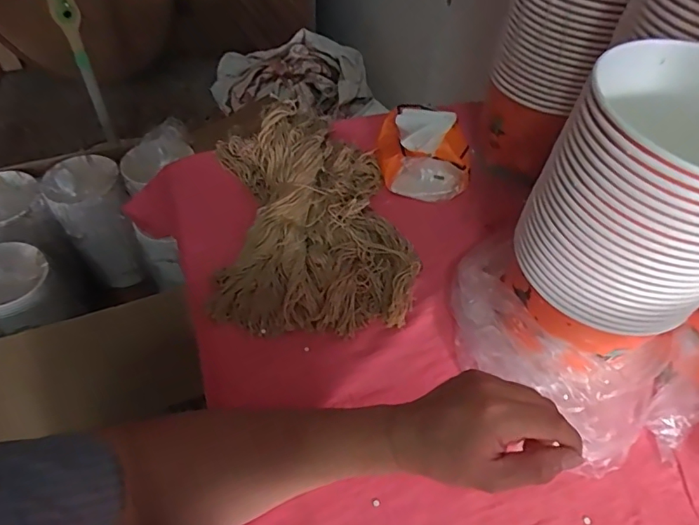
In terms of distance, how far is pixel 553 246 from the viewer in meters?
0.41

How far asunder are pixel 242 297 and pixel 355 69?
89.3 centimetres

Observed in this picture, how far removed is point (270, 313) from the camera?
1.790 feet

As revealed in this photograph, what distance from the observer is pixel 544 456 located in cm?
36.1

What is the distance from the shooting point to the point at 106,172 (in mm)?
1173

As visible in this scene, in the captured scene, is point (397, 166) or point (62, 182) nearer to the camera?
point (397, 166)

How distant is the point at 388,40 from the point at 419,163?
679mm

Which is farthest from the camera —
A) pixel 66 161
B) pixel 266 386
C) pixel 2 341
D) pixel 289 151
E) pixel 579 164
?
pixel 66 161

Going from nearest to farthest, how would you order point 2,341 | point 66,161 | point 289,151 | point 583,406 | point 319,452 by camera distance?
point 319,452 < point 583,406 < point 289,151 < point 2,341 < point 66,161

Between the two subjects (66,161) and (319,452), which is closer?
(319,452)

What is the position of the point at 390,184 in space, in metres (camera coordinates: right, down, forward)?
(0.058, -0.109, 0.693)

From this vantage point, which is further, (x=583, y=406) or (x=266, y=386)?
(x=266, y=386)

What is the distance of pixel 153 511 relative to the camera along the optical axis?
39.7 centimetres

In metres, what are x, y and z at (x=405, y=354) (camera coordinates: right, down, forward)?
(0.061, 0.101, 0.542)

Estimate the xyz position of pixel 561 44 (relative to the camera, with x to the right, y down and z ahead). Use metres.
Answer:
(0.237, -0.243, 0.554)

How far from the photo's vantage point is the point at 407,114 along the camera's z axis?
0.70m

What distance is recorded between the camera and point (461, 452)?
1.220ft

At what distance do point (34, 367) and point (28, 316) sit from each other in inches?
7.44

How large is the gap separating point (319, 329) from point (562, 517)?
0.953 feet

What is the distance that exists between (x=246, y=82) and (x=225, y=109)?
0.11m

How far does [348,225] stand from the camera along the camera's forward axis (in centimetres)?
58.5

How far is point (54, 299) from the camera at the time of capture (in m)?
1.02

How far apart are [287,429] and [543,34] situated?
496mm
